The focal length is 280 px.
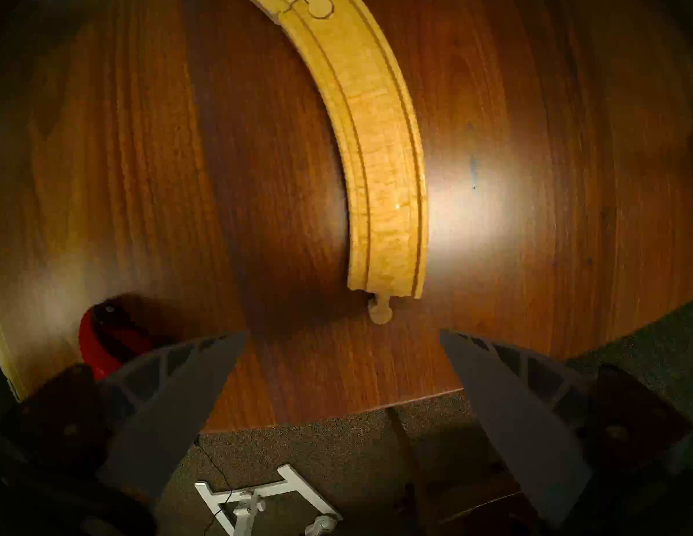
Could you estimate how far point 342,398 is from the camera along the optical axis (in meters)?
0.175

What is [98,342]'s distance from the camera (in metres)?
0.128

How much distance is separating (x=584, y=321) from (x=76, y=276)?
33.6 centimetres

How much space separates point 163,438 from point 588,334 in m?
0.244

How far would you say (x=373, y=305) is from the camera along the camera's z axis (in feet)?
0.499

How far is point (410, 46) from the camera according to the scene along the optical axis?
0.428 feet

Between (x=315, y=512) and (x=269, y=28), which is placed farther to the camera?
(x=315, y=512)

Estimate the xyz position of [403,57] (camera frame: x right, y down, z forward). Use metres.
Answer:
(0.030, -0.109, 0.132)

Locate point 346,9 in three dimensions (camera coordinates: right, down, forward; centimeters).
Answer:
(0.0, -12.6, 11.6)

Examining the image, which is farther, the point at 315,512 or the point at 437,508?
the point at 315,512

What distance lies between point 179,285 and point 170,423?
10.4cm

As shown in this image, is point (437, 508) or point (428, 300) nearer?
point (428, 300)

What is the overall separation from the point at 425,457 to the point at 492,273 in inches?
52.13

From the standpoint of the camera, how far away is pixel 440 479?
1193 millimetres

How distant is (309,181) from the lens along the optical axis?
145 millimetres

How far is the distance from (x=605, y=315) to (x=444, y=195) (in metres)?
0.151

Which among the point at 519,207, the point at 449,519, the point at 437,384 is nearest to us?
the point at 519,207

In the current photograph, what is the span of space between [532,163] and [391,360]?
0.142 m

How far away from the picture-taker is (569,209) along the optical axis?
6.06 inches

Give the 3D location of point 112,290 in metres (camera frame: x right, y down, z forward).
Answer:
(-0.142, 0.015, 0.153)

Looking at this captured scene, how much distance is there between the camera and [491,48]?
0.431 ft

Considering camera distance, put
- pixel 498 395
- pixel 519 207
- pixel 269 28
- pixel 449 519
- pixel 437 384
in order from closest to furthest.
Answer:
pixel 498 395 → pixel 269 28 → pixel 519 207 → pixel 437 384 → pixel 449 519

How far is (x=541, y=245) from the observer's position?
158 mm
